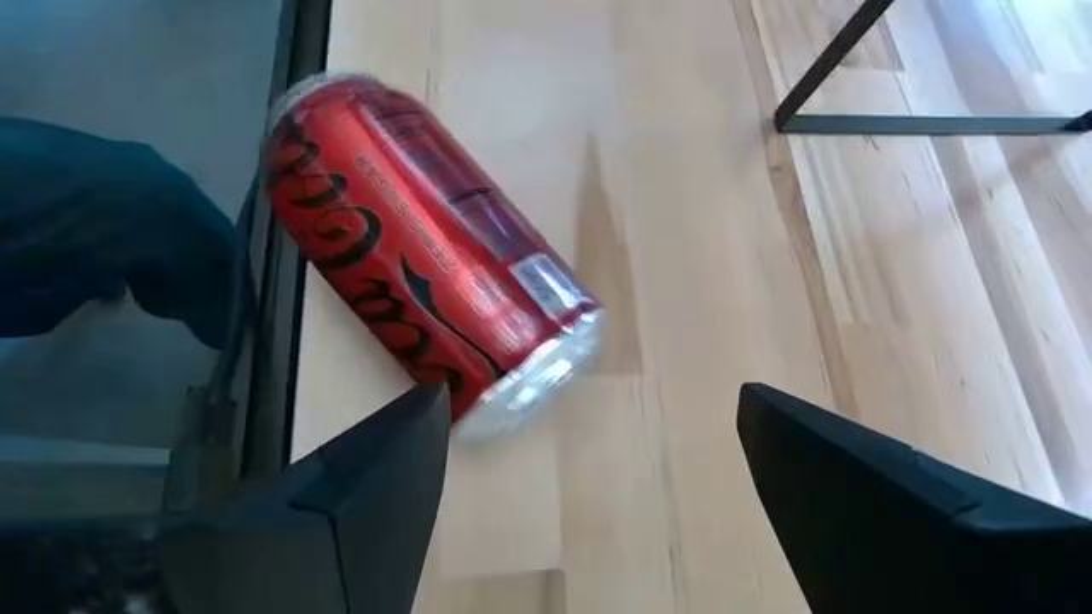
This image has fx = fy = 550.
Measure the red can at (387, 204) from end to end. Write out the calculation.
Actual size ≈ 13.7 cm
Edges: (290, 90), (547, 391)
Apparent size = √((547 − 290)² + (391 − 90)²) = 396 px
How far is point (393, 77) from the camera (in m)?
0.259
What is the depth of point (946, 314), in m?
0.260
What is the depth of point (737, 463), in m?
0.219
